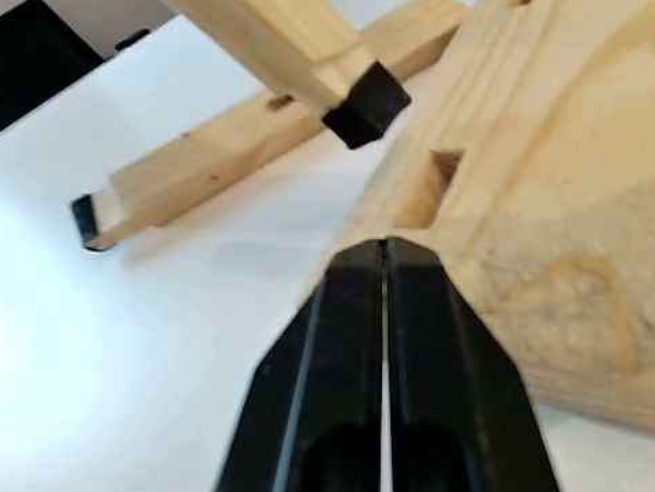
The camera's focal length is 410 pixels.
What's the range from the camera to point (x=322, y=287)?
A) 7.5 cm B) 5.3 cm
A)
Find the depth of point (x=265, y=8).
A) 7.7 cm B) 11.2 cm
B)
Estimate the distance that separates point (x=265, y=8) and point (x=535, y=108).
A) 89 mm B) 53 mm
A)
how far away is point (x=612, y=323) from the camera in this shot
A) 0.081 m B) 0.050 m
A)
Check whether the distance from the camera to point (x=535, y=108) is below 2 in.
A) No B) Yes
A)
